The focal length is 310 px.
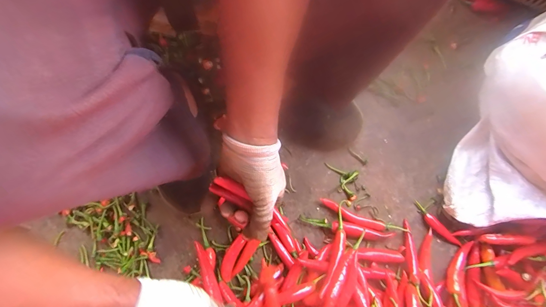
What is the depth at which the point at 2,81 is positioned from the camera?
0.140 metres

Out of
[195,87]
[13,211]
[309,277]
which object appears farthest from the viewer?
[195,87]

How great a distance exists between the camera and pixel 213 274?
1.608ft

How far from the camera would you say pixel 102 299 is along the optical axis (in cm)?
29.8

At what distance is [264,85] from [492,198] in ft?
1.362

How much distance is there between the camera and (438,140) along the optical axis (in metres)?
0.547

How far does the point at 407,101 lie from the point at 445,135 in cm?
9.2

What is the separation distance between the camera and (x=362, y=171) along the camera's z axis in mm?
541

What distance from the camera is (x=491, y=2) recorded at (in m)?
0.588

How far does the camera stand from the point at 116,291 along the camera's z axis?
31.0 cm

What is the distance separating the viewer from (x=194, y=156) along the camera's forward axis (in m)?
0.404

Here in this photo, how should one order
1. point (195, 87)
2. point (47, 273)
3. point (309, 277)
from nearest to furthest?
point (47, 273) → point (309, 277) → point (195, 87)

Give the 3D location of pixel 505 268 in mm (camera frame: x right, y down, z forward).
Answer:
(364, 179, 474)

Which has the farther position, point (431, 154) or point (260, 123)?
point (431, 154)

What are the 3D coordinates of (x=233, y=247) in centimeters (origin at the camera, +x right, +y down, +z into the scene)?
(-6.3, 15.2, 50.2)

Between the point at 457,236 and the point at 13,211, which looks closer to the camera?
the point at 13,211

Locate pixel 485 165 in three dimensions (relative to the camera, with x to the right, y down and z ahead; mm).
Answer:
(349, 20, 496)

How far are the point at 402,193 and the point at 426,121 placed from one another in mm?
143

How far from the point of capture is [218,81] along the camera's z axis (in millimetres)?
545

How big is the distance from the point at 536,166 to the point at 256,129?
401 millimetres

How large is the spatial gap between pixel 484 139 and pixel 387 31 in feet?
0.936

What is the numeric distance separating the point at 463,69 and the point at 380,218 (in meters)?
0.326

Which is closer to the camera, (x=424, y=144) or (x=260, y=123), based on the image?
(x=260, y=123)
